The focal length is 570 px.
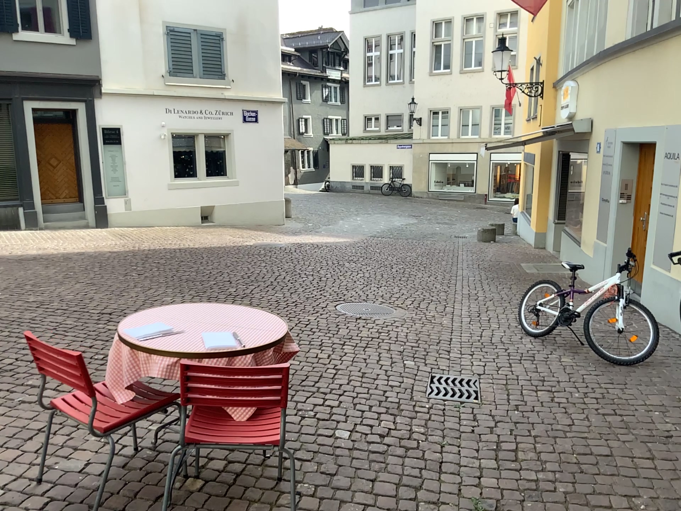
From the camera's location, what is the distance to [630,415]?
12.2ft

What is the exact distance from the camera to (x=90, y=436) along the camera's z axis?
3090 mm

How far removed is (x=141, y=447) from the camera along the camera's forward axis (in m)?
3.05

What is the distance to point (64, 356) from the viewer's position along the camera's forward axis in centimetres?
238

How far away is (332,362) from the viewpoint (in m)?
4.70

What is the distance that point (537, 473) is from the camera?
9.69ft

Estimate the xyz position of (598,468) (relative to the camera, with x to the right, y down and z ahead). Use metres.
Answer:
(1.40, 1.13, 3.02)

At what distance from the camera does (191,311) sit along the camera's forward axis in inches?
117

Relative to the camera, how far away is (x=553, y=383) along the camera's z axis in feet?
14.3

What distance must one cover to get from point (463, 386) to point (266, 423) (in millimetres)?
2332

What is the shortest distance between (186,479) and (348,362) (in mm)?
2172

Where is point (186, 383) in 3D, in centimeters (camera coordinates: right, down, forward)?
(-58, 50, 222)

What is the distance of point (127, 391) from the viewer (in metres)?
2.51

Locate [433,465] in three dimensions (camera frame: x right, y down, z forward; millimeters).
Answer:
(527, 1121, 3027)
